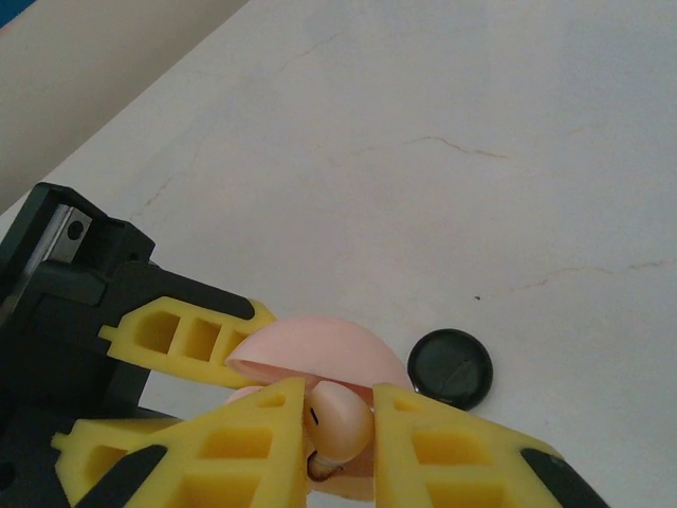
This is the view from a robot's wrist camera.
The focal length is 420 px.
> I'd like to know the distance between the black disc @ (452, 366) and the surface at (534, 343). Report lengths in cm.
My estimate is 5.4 centimetres.
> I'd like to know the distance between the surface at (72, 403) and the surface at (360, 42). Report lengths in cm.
My estimate is 44.4 centimetres.
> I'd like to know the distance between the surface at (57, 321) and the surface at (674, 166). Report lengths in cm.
My estimate is 34.9 centimetres.
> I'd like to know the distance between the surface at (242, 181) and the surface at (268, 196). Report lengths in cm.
My estimate is 4.0 centimetres.
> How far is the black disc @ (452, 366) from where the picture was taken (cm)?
Looks like 24.2 centimetres.
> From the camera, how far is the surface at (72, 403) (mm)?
123 millimetres, roughly.
